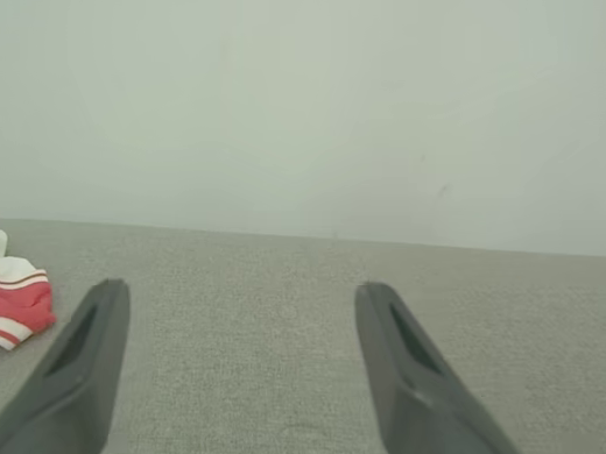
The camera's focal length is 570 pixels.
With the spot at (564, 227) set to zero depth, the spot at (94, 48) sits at -14.6 centimetres.
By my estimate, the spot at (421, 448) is 8.0 centimetres from the camera.
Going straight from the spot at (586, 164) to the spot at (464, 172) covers 13.8 centimetres.
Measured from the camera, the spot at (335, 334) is 34.3 centimetres away.
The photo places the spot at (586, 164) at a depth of 69.5 centimetres.
